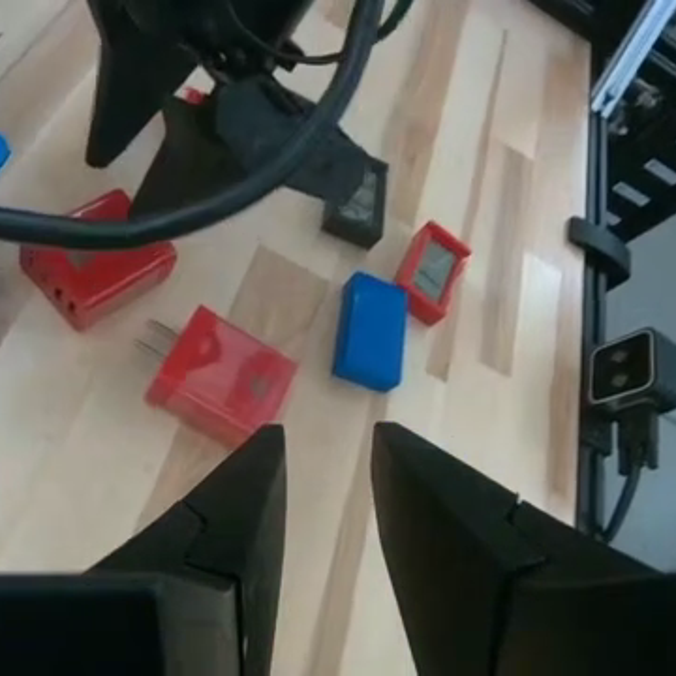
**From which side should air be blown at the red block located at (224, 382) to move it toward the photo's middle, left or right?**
Left

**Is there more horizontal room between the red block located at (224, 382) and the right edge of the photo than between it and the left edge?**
Yes

